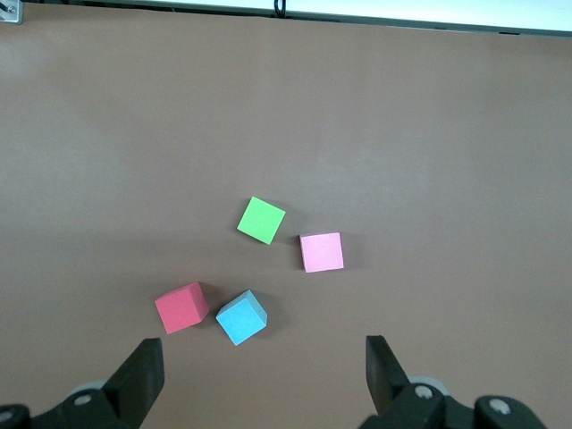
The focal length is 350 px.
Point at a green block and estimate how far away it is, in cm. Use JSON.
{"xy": [261, 221], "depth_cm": 56.1}
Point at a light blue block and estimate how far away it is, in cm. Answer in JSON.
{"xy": [243, 316], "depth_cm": 56.3}
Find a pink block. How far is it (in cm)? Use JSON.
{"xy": [183, 307], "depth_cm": 56.4}
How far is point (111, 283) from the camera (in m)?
0.62
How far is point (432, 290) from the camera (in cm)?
62.1
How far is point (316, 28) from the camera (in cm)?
61.4
